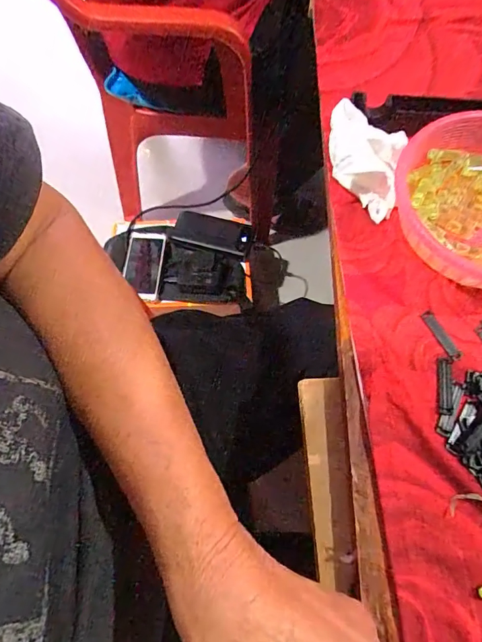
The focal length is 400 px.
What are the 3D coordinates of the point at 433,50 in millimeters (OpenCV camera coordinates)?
(223, -314, 467)

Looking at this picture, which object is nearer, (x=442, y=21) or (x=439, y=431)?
(x=439, y=431)

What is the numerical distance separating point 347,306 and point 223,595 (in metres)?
0.237

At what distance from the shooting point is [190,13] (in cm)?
49.1

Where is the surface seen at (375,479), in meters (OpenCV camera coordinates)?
(0.101, 0.118, 0.300)

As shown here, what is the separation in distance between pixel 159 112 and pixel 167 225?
0.203 meters

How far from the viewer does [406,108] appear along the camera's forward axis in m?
0.389

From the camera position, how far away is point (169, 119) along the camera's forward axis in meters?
0.678

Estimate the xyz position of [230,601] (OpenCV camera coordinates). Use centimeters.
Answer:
(-0.4, 11.7, 16.7)

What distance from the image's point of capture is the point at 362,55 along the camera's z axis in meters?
0.479

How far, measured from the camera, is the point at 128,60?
57.9cm

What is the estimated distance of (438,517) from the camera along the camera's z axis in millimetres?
285

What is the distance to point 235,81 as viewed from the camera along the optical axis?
563 mm

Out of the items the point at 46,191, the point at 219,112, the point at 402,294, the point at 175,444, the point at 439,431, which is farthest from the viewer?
the point at 219,112

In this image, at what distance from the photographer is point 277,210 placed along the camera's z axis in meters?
0.921

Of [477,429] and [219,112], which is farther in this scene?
[219,112]

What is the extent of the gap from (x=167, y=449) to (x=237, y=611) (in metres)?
0.075

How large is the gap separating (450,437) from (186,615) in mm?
229

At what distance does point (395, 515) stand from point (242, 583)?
0.160 m

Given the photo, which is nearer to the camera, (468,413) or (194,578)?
(194,578)

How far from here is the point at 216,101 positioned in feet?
2.017

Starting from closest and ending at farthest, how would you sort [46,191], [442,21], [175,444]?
[175,444], [46,191], [442,21]

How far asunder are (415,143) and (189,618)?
1.281 ft
